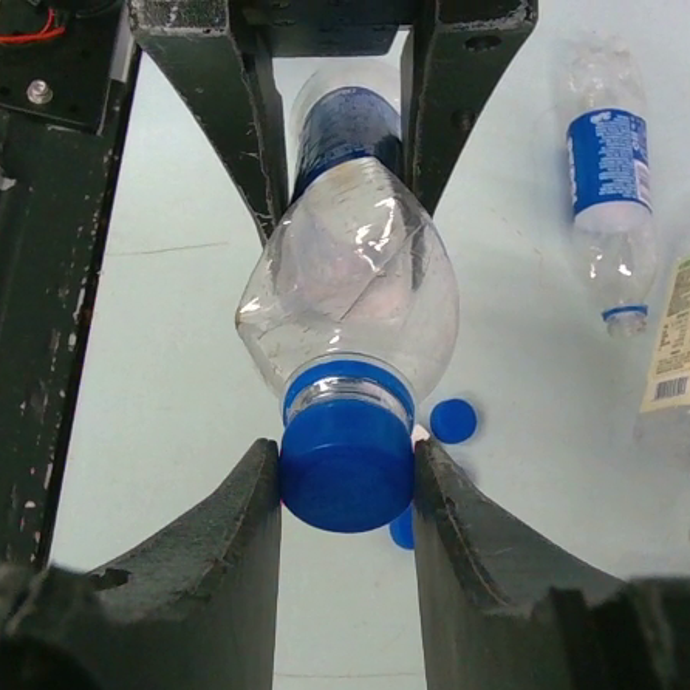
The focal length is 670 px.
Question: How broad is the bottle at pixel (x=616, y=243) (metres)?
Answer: 0.055m, roughly.

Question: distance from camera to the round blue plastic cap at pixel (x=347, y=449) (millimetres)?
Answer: Depth: 134mm.

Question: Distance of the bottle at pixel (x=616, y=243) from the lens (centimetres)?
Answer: About 48.7cm from the camera.

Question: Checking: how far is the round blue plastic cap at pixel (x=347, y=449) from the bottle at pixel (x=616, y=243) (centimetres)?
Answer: Estimated: 41.8cm.

